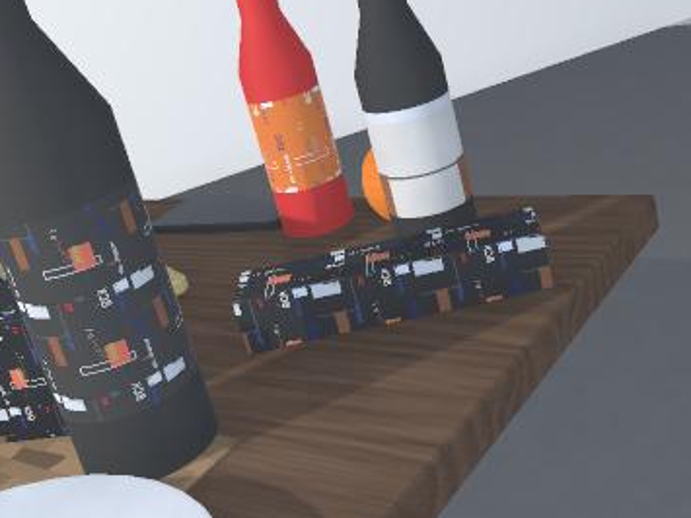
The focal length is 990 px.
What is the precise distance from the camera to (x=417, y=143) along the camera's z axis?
644 mm

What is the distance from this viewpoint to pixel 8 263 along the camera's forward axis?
1.596 feet

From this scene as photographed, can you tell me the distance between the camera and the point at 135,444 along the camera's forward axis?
20.26 inches

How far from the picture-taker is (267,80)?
0.754 metres

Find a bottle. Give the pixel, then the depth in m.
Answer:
[403, 96], 0.633 m

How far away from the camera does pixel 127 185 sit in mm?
492

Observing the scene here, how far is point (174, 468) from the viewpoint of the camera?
0.526 meters

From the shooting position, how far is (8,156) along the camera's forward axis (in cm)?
45.6
